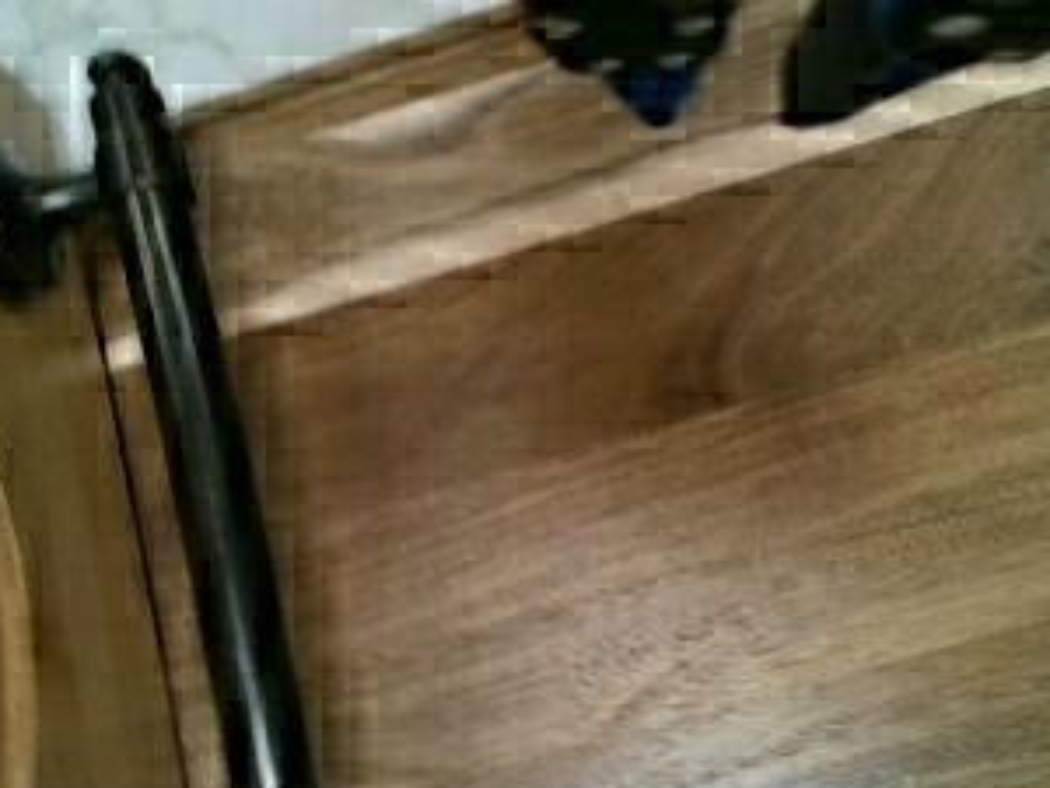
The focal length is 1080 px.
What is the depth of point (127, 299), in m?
0.37
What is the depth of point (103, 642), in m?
0.30
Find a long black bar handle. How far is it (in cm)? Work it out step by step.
Location: (145, 190)
Opposite edges: (165, 442), (241, 425)
Size in pixels = sqrt((241 - 165)**2 + (442 - 425)**2) = 78 px
Actual size ~ 2.0 cm
Depth = focal length * actual size / size in pixels = 1080 * 2.0 / 78 = 27.7 cm
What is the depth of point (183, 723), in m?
0.34
